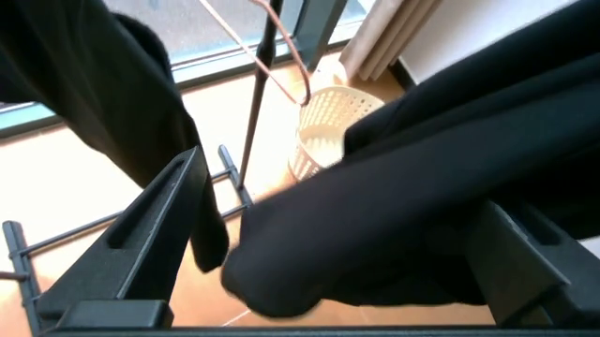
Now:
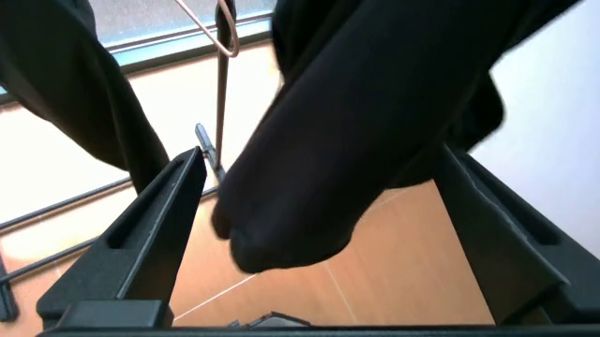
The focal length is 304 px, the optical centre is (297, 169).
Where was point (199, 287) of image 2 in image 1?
[223, 307]
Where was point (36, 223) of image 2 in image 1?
[69, 242]
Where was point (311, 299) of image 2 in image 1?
[333, 318]
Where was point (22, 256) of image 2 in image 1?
[55, 275]
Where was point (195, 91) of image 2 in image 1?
[217, 112]
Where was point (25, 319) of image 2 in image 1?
out of view
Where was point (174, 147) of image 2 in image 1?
hidden
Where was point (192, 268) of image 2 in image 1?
[216, 287]
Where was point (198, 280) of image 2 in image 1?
[222, 299]
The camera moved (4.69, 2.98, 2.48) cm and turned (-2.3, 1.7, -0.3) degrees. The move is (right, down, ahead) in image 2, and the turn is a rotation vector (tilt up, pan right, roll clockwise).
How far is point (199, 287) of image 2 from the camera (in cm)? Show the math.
Match in image 1: (223, 307)
Lens distortion: small
Without the rotation = (223, 307) rotated by (2.3, -1.7, 0.3) degrees = (214, 293)
Shift in x = 214 - 199 = 15 px
Pixels from centre = 214 - 297 = -83 px
Depth = (focal length * move right - pixels from centre * move ahead) / shift = (304 * 4.69 - (-83) * 2.48) / 15 = (1425.76 - (-205.84)) / 15 = 1631.6 / 15 = 108.8 cm
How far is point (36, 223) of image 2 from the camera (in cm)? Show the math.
Match in image 1: (69, 242)
Lens distortion: small
Without the rotation = (69, 242) rotated by (2.3, -1.7, 0.3) degrees = (56, 230)
Shift in x = 56 - 36 = 20 px
Pixels from centre = 56 - 297 = -241 px
Depth = (focal length * move right - pixels from centre * move ahead) / shift = (304 * 4.69 - (-241) * 2.48) / 20 = (1425.76 - (-597.68)) / 20 = 2023.44 / 20 = 101.2 cm
